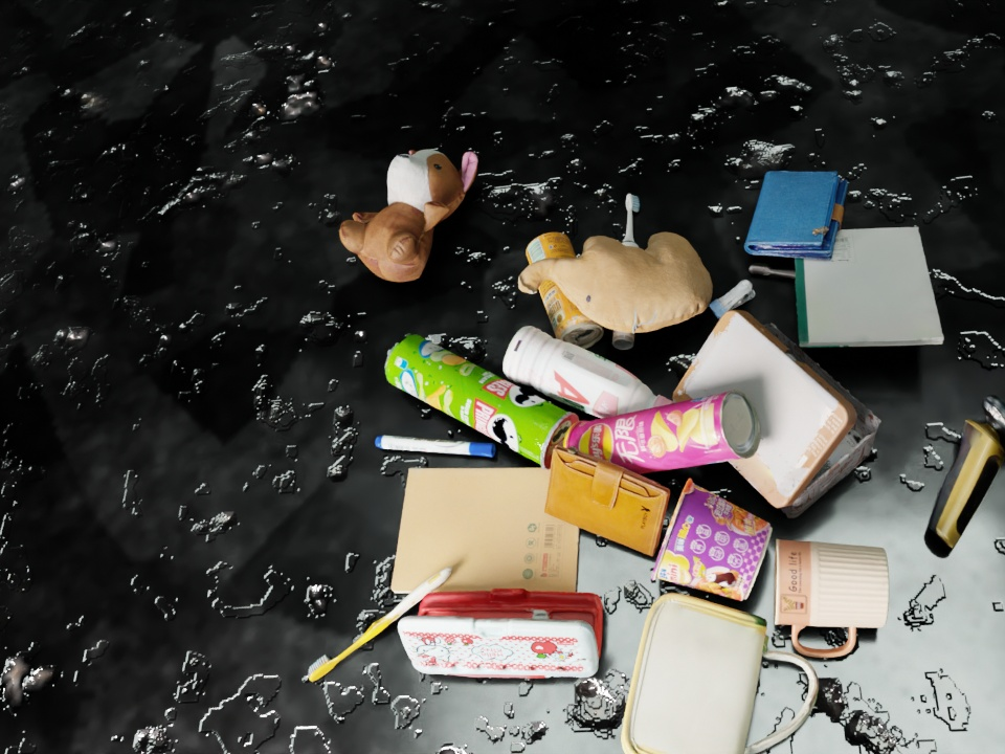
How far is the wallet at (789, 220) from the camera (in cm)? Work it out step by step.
Edge pixels: (753, 214), (843, 214)
Real span ≈ 11.0 cm
Span in the image = 843 - 753 = 90 px
Focal length ≈ 960 px
Depth = focal length · real span / span in the image = 960 · 11.0 / 90 = 117.3 cm
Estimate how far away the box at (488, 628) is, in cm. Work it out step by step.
Edge pixels: (397, 632), (602, 632)
Real span ≈ 20.9 cm
Span in the image = 602 - 397 = 205 px
Depth = focal length · real span / span in the image = 960 · 20.9 / 205 = 97.9 cm
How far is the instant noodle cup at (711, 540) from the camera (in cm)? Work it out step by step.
Edge pixels: (691, 479), (655, 580)
Real span ≈ 11.0 cm
Span in the image = √((691 - 655)² + (580 - 479)²) = 107 px
Depth = focal length · real span / span in the image = 960 · 11.0 / 107 = 98.7 cm
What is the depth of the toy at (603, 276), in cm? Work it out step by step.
Edge pixels: (517, 287), (710, 275)
Real span ≈ 22.4 cm
Span in the image = √((710 - 517)² + (287 - 275)²) = 193 px
Depth = focal length · real span / span in the image = 960 · 22.4 / 193 = 111.4 cm
